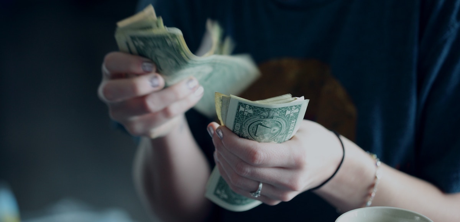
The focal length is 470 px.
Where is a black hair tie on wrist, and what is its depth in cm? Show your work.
Position in the image: (339, 164)
Endpoints: (318, 188), (340, 135)
Span in the image = √((340 - 318)² + (188 - 135)²) = 57 px
Actual span ≈ 5.5 cm
Distance from the camera = focal length × actual span / span in the image = 470 × 5.5 / 57 = 45.4 cm
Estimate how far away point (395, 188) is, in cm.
48.8
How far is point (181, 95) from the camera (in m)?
0.50
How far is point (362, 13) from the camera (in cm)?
61.1
